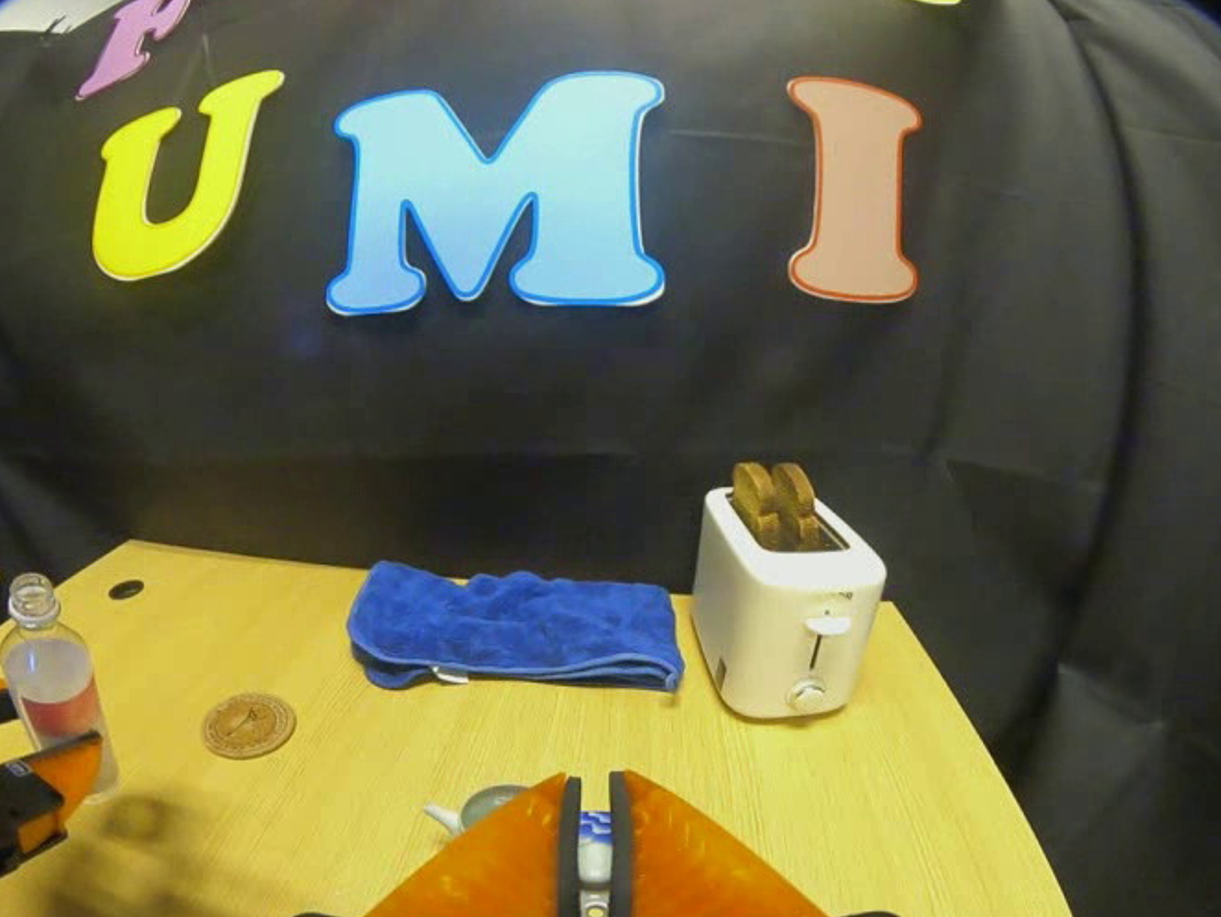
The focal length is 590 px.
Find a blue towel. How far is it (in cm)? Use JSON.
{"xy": [517, 624], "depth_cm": 57.3}
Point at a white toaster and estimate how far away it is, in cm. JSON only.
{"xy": [786, 606], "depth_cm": 42.8}
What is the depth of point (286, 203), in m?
0.51
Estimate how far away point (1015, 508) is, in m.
0.55
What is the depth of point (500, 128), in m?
0.48
